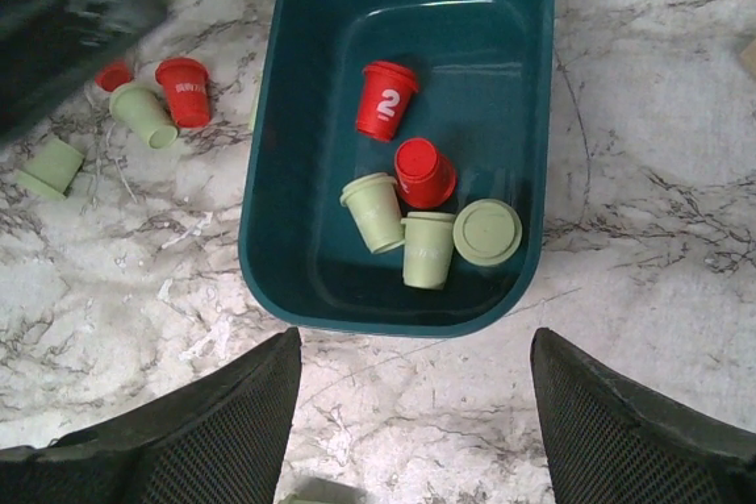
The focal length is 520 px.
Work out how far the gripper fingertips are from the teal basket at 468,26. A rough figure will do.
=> 27 centimeters
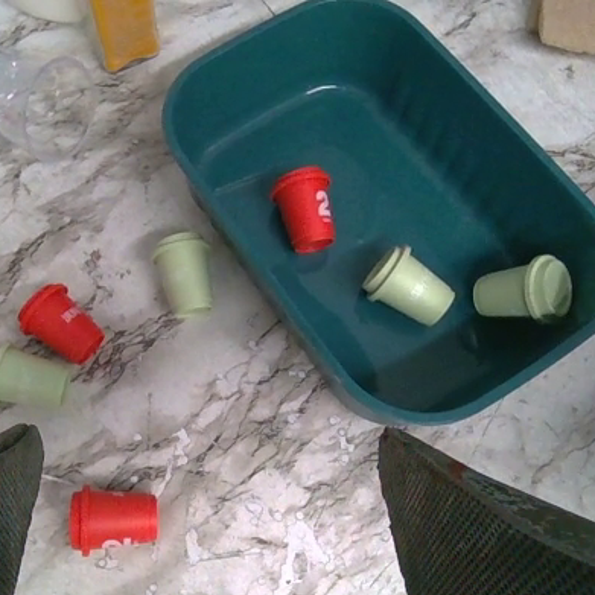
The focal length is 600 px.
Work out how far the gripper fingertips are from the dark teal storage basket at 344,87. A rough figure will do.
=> 33 centimeters
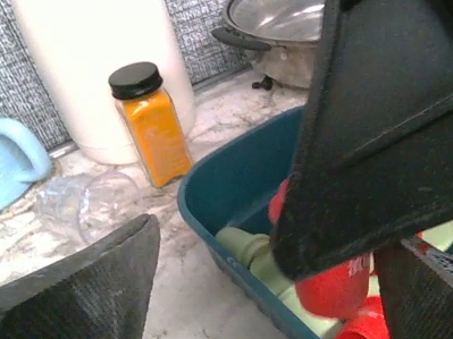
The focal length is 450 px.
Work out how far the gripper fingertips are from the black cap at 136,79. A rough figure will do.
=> 25 centimeters
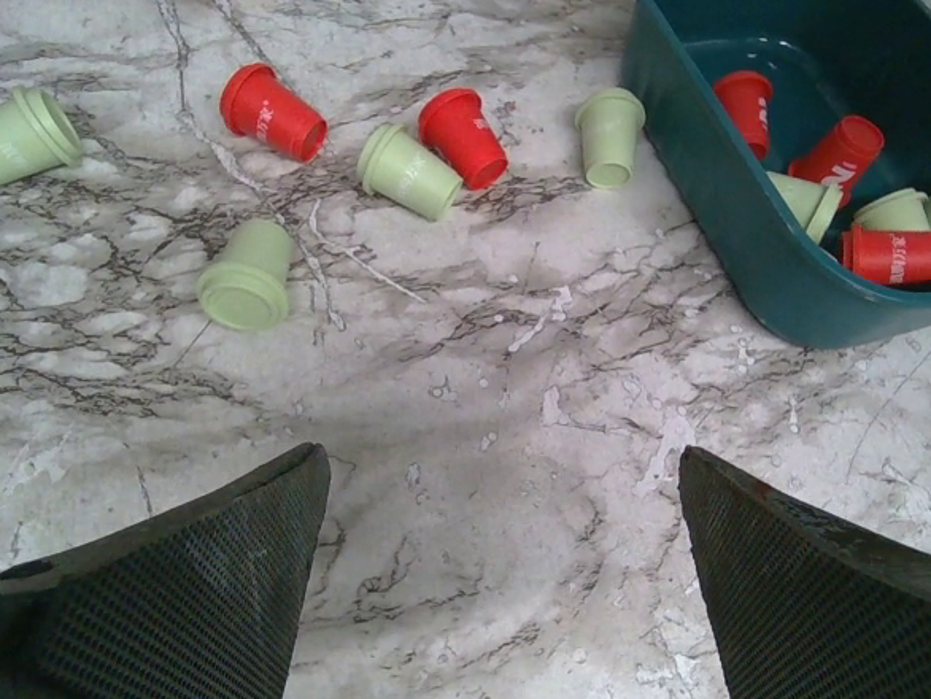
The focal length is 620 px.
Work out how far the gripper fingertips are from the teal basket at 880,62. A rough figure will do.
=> 37 centimeters
